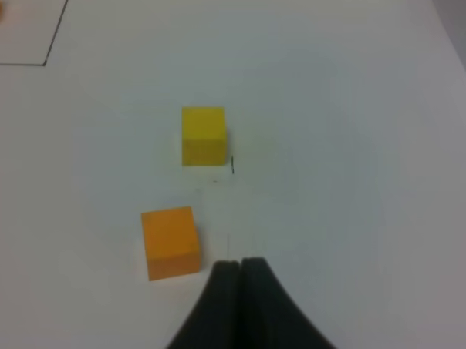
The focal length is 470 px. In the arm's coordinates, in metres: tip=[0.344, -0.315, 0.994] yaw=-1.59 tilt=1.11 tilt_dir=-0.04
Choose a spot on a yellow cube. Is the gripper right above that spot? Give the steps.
Yellow cube: at (203, 135)
Spot straight below the gripper: below the image
Gap right in the image: about -0.002 m
Gap up in the image: about 0.241 m
Image right, in the arm's axes = (cos(yaw), sin(yaw)) = (cos(-1.59), sin(-1.59)) = (-0.019, -1.000)
Image up, in the arm's axes = (-sin(yaw), cos(yaw)) = (1.000, -0.019)
Move = gap right * image right + gap up * image up = -0.002 * (-0.019, -1.000) + 0.241 * (1.000, -0.019) = (0.241, -0.003) m
New position = tip + move = (0.344, -0.315) + (0.241, -0.003) = (0.585, -0.318) m
Distance to move = sqrt(0.241^2 + (-0.003)^2) = 0.241 m
Lined up (within 0.02 m)? 0.241 >= 0.02, so no
